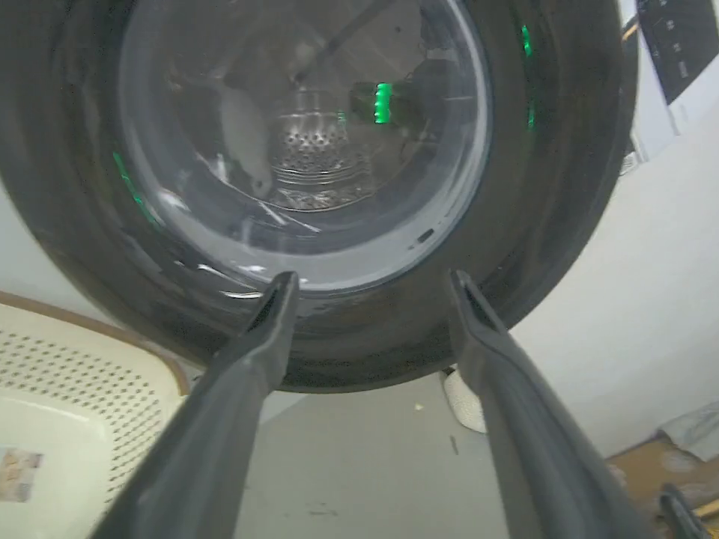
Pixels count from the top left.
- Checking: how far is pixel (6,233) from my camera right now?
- About 36.9 cm from the camera.
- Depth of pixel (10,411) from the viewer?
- That's 43.2 cm.
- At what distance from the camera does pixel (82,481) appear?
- About 44.8 cm.
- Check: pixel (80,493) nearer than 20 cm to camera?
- No.
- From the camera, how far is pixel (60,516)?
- 41.8 cm.
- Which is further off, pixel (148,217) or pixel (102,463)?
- It would be pixel (102,463).
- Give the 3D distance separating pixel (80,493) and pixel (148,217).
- Roughly 36.7 cm in a straight line.
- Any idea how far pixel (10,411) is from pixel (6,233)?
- ~22.2 cm
